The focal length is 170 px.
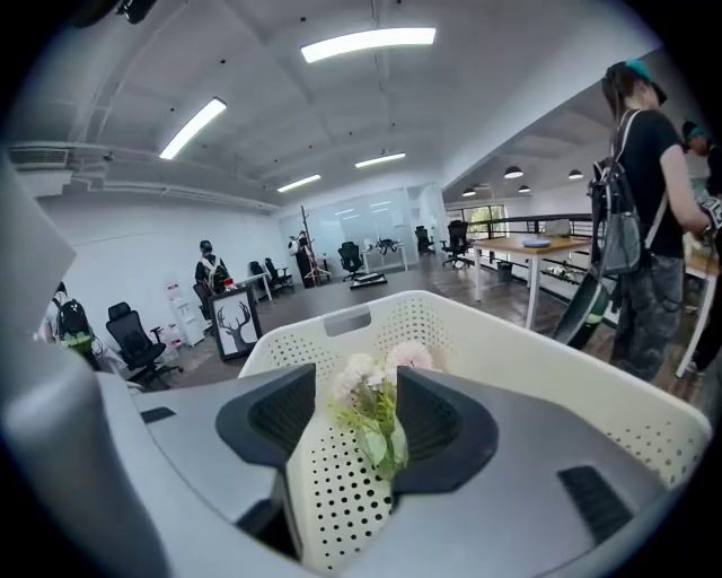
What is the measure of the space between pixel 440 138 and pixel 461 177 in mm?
1199

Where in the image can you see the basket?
(337, 325)

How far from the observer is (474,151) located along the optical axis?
2340 millimetres

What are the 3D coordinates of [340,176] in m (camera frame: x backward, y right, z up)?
(-4.656, -0.535, 3.258)

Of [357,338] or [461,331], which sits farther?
[357,338]

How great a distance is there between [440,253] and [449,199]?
1.782 meters

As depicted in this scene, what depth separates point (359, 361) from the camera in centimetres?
22.2

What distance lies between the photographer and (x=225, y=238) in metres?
3.522

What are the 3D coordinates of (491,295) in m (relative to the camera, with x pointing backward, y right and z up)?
(-2.030, 1.866, -0.154)

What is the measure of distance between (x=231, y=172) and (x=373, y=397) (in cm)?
473.4

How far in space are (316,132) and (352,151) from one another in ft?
4.266

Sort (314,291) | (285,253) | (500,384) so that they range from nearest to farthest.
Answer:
(500,384), (314,291), (285,253)

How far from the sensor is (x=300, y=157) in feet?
12.706

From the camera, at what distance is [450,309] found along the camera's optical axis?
0.197m

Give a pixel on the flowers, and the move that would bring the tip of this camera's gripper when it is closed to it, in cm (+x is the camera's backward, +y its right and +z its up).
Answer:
(372, 391), offset (-8.9, 2.6, -8.3)

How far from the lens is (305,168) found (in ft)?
14.646

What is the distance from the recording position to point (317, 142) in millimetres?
3418

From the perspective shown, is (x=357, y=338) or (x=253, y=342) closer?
(x=357, y=338)

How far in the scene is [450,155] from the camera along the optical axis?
3168 mm
